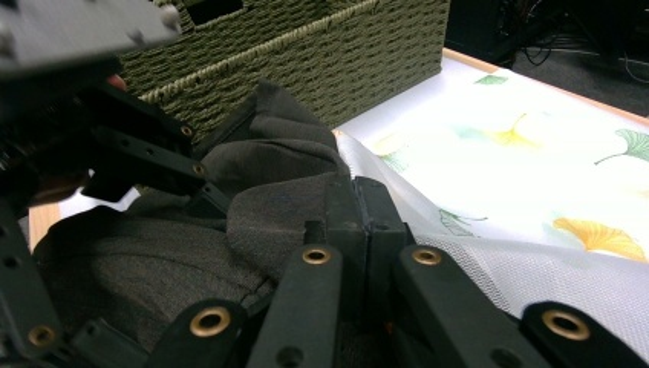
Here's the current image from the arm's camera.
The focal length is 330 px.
- Depth reading at the spot at column 459, row 69? Reply in plain English.
- From the lens, the spot at column 459, row 69 is about 41.9 centimeters away.
- How far would I have to move to get from the spot at column 205, row 63 to the spot at column 459, row 69 in a straight line? Reply in plain English.
- Straight-line distance, the spot at column 205, row 63 to the spot at column 459, row 69: 36.0 centimeters.
- what depth is the spot at column 205, row 63 at
Reply in plain English.
- From the lens, the spot at column 205, row 63 is about 49.6 centimeters away.
- How far off is the spot at column 28, row 181 from whoever took this picture? Reply in plain English.
- From where the picture was taken, the spot at column 28, row 181 is about 10.7 centimeters away.
- The spot at column 89, row 114 and the spot at column 332, row 310: which one is nearer to the camera? Reply in plain English.
- Of the spot at column 89, row 114 and the spot at column 332, row 310, the shallower in depth is the spot at column 332, row 310.
